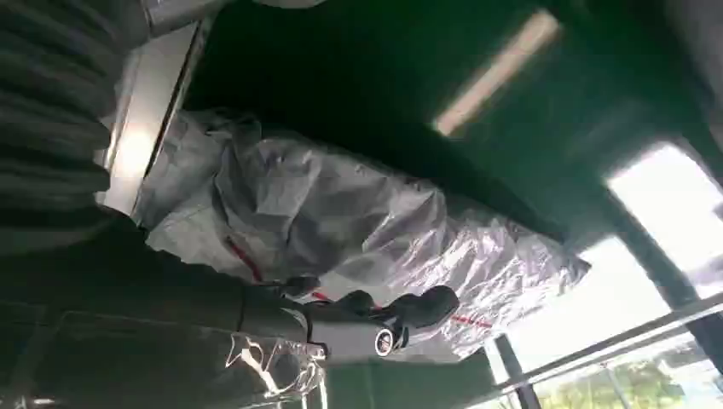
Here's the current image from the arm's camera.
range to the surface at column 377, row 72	11.9 inches.
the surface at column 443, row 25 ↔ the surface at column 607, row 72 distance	6.4 inches.
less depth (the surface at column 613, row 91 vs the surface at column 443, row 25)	The surface at column 443, row 25.
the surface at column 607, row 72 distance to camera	12.8 inches.
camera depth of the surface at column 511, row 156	14.9 inches.
